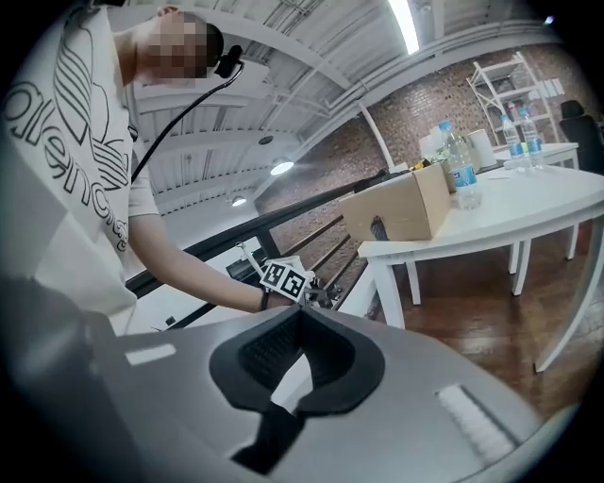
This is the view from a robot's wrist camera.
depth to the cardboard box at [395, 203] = 0.25 m.
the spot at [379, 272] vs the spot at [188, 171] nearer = The spot at [379, 272].
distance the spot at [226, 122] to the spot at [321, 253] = 3.84 m.
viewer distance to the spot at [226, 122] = 1.75 m.
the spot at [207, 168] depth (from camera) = 2.62 m.
